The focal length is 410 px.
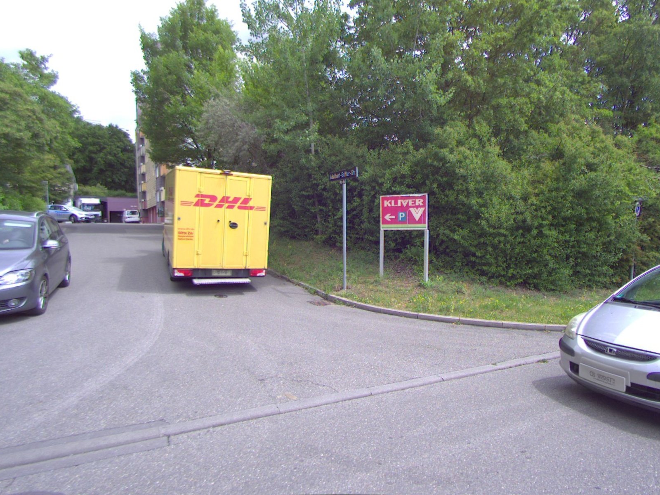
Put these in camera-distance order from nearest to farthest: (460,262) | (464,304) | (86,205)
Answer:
(464,304)
(460,262)
(86,205)

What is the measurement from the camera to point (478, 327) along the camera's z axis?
285 inches

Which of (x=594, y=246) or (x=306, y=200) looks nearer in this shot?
(x=594, y=246)

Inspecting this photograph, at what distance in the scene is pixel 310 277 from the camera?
10.6 meters

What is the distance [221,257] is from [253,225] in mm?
970

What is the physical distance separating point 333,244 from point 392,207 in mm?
3807

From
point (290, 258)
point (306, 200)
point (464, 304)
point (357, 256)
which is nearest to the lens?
point (464, 304)

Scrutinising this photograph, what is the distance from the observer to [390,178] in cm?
1145

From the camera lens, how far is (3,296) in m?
6.11

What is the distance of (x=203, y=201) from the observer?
862cm

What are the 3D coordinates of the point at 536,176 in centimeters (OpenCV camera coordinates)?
(515, -169, 999)

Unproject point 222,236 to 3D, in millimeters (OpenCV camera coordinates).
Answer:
(-2333, -215, 8880)

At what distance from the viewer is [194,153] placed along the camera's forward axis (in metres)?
24.1

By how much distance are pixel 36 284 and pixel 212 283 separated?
3059 mm

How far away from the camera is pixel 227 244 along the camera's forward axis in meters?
8.95

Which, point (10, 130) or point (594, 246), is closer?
point (594, 246)

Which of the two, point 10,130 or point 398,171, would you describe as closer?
point 398,171

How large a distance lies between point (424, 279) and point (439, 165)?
2.94 meters

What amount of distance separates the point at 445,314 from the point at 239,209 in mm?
4847

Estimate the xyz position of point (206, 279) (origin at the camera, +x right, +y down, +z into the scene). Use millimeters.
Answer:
(-3160, 796, 10533)

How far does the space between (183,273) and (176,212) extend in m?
1.24

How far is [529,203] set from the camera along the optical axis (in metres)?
9.64

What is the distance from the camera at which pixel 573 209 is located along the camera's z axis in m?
9.75
